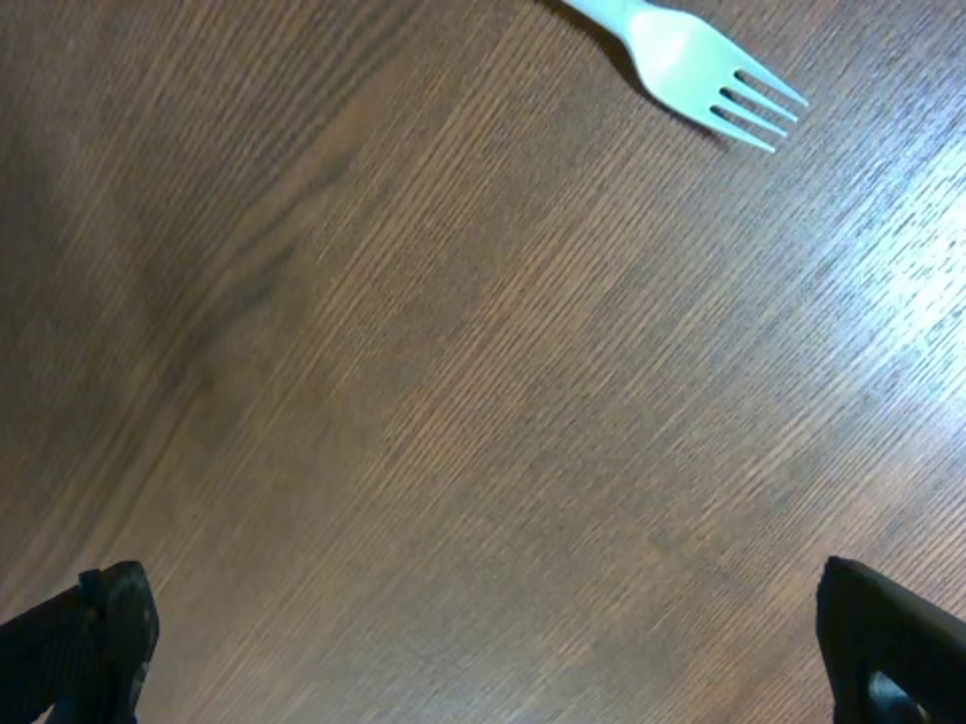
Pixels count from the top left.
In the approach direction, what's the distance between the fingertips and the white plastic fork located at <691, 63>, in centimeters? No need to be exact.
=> 15cm or so.
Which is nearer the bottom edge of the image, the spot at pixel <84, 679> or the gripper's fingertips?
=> The spot at pixel <84, 679> is nearer the bottom of the image than the gripper's fingertips.
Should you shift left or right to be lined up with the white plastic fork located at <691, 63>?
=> From what I can see, right.
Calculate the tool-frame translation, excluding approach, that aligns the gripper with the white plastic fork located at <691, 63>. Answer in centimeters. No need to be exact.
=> The gripper should go 7cm to the right and 7cm up.
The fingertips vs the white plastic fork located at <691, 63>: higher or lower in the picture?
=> The fingertips are lower in the picture.
